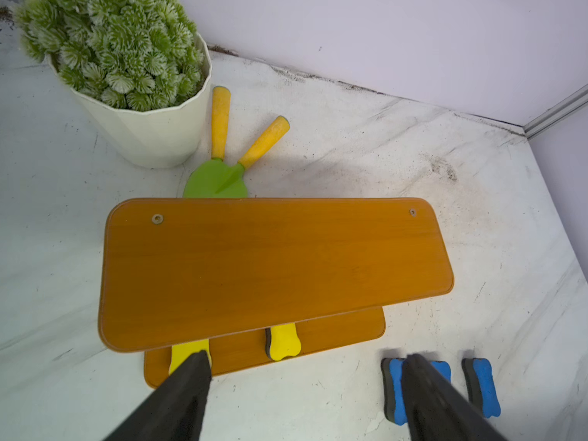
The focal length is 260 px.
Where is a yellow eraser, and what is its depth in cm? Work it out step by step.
Location: (283, 342)
Opposite edges: (266, 346), (298, 337)
Span in pixels = sqrt((298 - 266)**2 + (346 - 337)**2) = 33 px
Real span ~ 3.7 cm
Depth = focal length * real span / span in pixels = 260 * 3.7 / 33 = 29.2 cm
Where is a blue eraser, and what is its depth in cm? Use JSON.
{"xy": [391, 364], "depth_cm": 34.3}
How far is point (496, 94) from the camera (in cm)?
60.1
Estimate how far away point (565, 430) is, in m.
0.429
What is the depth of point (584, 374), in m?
0.489
